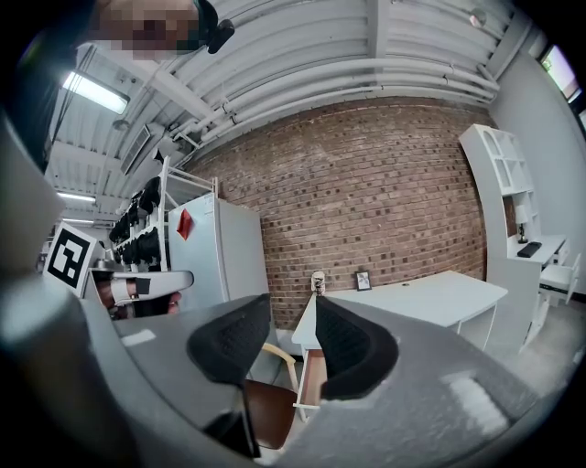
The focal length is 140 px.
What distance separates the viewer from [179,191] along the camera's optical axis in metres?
1.162

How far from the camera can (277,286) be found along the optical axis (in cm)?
117.3

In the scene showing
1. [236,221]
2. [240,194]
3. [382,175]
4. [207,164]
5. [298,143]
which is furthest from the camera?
[207,164]

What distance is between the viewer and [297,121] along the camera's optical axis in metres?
1.179

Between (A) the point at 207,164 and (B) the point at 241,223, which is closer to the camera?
(B) the point at 241,223

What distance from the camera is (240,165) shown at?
134.1 centimetres

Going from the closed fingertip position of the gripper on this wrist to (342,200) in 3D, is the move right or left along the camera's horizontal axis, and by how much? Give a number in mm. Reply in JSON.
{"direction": "right", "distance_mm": 406}

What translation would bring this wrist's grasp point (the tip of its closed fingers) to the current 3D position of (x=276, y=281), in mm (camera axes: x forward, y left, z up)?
(1075, 139, -401)

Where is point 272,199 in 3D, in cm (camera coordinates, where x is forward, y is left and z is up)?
(121.4, 18.0, 27.5)

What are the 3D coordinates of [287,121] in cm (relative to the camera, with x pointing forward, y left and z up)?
(121.0, 5.6, 113.4)

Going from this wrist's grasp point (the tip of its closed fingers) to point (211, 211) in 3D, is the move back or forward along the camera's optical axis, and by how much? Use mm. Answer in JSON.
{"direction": "forward", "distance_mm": 553}

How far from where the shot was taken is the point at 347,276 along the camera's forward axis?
3.313ft

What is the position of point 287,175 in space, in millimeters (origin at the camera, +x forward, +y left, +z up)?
(1182, 48, 486)

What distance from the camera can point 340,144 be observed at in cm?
105.3

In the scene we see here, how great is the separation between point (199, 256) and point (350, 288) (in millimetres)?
1075

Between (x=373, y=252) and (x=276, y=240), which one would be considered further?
(x=276, y=240)

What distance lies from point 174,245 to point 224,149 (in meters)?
1.277

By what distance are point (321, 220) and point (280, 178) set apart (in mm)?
531

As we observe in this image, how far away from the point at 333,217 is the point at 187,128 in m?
1.817

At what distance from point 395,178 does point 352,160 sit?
0.375 m

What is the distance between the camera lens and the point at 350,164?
1028mm

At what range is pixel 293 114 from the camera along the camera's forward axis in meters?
1.194

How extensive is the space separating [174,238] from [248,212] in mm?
553

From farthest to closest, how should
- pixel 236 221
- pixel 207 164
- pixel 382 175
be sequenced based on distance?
pixel 207 164
pixel 382 175
pixel 236 221

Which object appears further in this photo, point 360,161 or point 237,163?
point 237,163

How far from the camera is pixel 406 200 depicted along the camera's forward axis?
2.921ft

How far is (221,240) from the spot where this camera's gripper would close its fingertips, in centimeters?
69.8
